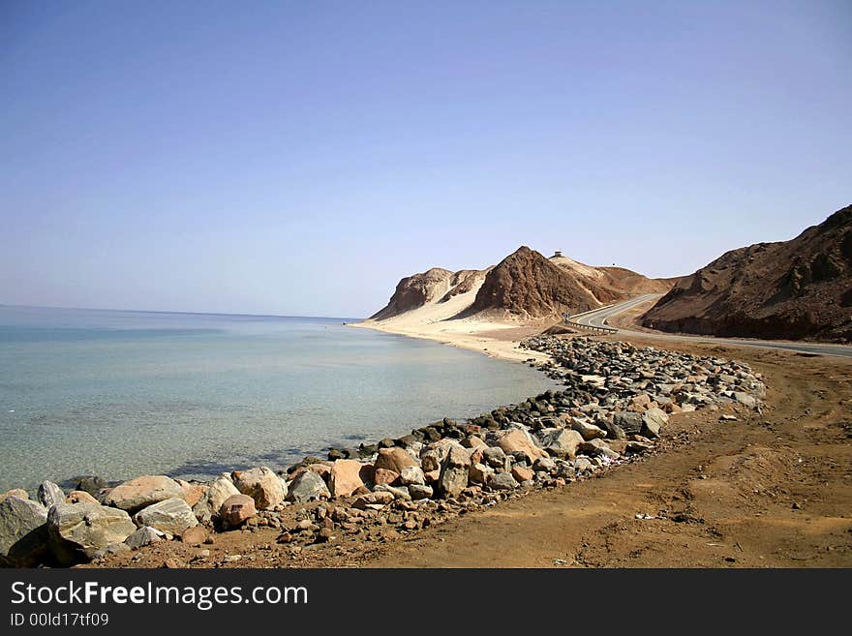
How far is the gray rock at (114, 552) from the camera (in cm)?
487.9
